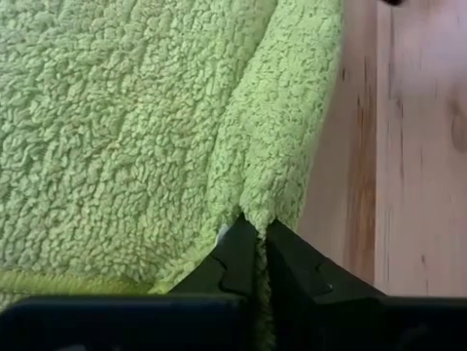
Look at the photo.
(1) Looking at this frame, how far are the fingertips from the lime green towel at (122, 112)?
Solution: 0.065 m
